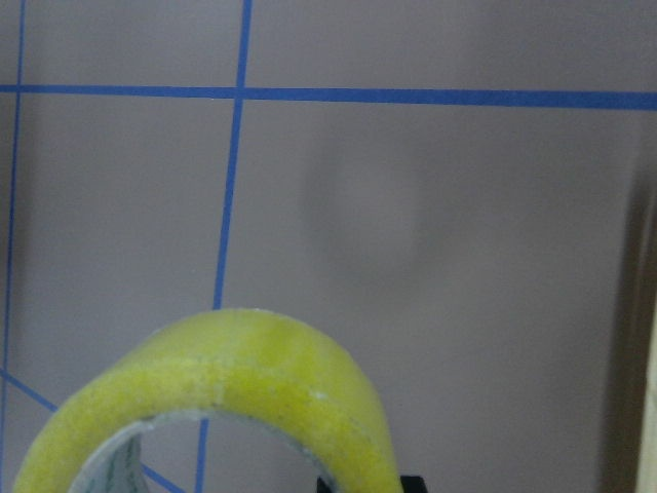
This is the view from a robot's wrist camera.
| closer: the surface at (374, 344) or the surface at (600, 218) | the surface at (600, 218) |
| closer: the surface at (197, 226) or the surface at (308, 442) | the surface at (308, 442) |
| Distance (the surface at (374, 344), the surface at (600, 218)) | 172 millimetres |
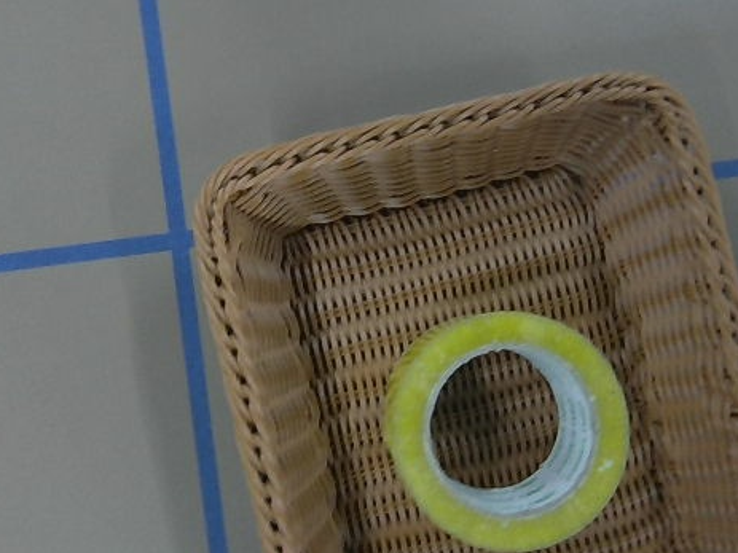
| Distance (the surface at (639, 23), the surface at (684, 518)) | 276 millimetres |
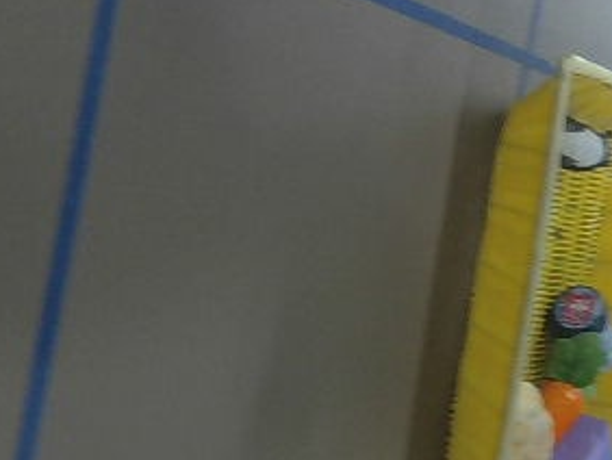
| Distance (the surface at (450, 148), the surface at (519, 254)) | 87 millimetres |
